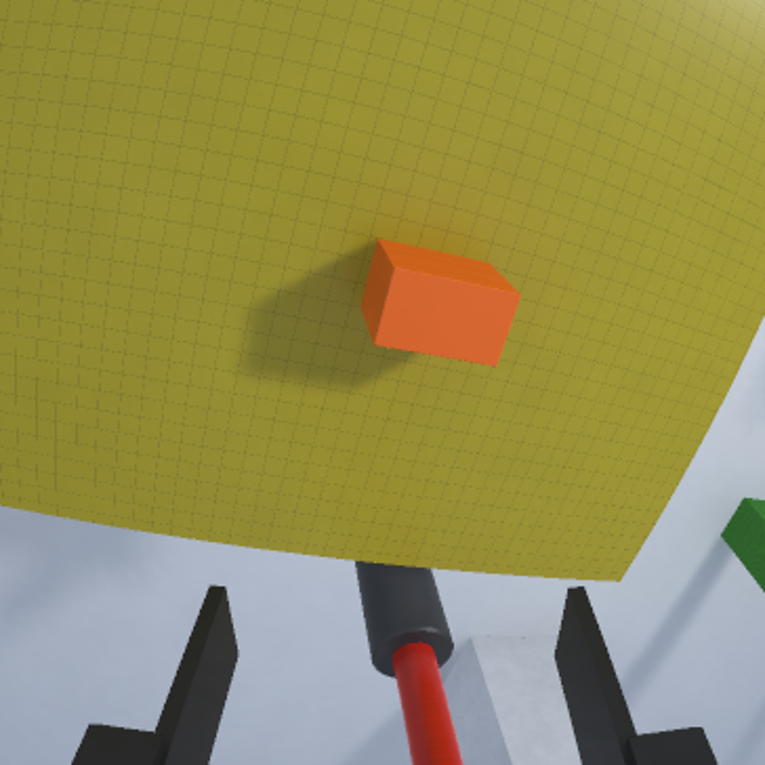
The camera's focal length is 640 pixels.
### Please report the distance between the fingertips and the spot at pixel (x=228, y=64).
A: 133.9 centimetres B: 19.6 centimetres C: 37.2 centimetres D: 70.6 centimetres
C

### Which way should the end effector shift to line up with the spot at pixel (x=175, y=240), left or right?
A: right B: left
B

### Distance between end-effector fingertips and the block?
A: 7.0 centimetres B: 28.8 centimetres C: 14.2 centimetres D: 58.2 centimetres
B

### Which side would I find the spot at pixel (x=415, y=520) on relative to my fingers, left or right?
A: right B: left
A

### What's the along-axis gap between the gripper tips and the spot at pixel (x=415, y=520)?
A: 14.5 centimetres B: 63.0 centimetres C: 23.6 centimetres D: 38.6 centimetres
D

